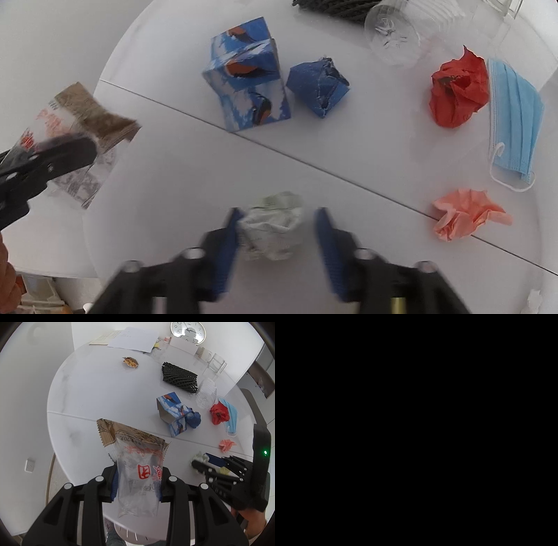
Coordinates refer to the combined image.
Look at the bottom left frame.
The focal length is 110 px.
Where along the depth axis is the round white table @ x=89, y=391, counting from the camera? 23 cm
Where along the depth axis is the point at x=157, y=376, counting from the camera? 29 cm
Where along the depth axis is the point at x=153, y=495, counting from the camera? 8 cm
Where along the depth axis is the point at x=215, y=459, counting from the camera? 17 cm
Where along the depth axis is the point at x=175, y=390, counting from the camera? 28 cm
Where along the depth axis is the point at x=163, y=402, counting from the camera? 20 cm
Range to the point at x=105, y=460? 17 cm
